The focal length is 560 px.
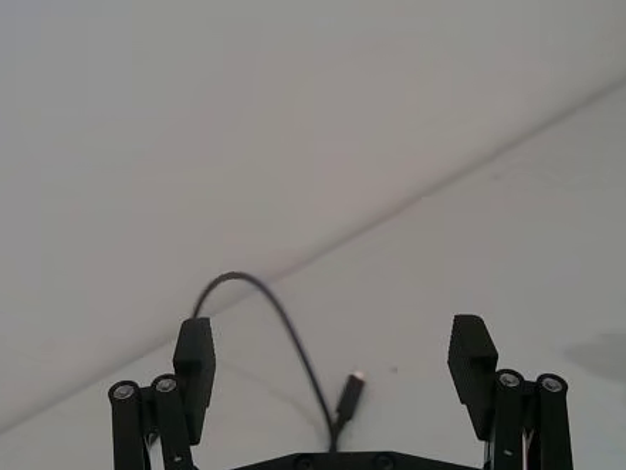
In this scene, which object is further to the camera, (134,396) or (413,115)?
(413,115)

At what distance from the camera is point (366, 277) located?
1.609 feet

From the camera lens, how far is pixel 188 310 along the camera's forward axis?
45.9cm

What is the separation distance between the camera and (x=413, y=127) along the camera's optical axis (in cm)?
58.9

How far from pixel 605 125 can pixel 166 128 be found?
52.1 centimetres

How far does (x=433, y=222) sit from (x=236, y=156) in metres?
0.22

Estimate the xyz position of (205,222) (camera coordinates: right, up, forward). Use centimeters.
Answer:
(-8.7, 1.0, 45.1)

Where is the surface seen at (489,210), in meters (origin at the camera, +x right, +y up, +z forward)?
(0.177, 0.024, 0.563)

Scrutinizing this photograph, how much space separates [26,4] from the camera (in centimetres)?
34.1

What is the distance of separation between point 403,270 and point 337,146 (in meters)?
0.13

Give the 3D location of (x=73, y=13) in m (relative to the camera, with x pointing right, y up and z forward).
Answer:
(-0.152, 0.140, 0.359)

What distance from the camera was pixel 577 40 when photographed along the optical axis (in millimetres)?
701

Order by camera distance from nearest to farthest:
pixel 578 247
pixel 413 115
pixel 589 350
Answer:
pixel 589 350, pixel 578 247, pixel 413 115

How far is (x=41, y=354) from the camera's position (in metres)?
0.39

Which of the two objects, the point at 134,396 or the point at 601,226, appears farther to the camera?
the point at 601,226

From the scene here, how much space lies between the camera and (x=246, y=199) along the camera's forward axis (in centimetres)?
47.2

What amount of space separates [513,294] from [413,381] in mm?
116

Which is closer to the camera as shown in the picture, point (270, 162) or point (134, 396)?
point (134, 396)

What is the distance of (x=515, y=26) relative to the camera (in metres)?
0.62

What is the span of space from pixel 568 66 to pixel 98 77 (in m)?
0.57

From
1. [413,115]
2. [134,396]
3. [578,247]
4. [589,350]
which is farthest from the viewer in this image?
[413,115]

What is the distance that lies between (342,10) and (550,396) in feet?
1.43

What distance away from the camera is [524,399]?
136 millimetres
